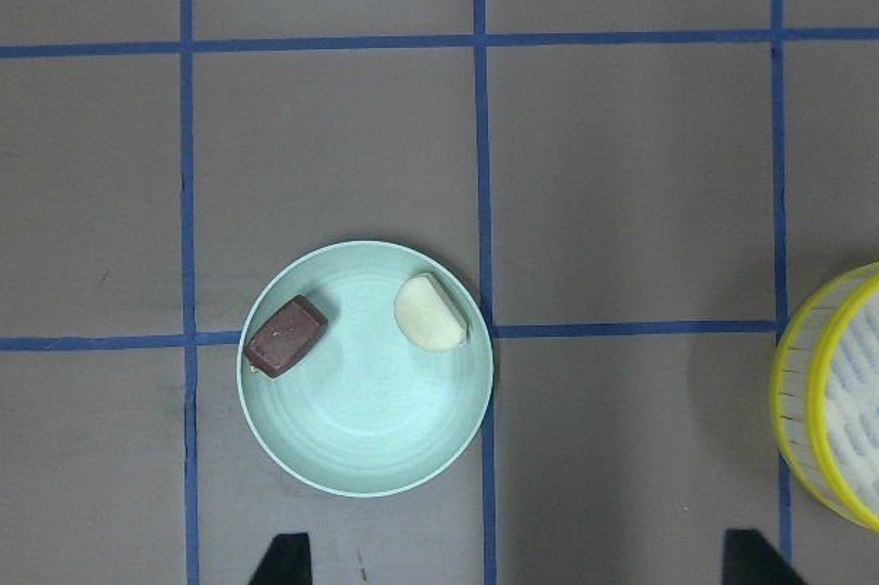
How far should the fingers shift up or down, in the wrist frame, to be in line with the buns (centimetres)? Number only. Use signs: + is up.
Answer: 1.3
Need to know: does aligning with the buns require a leftward move of the jaws?
Answer: yes
What's the remaining forward stroke to the buns (centimetres)? Number only.
Answer: 35.2
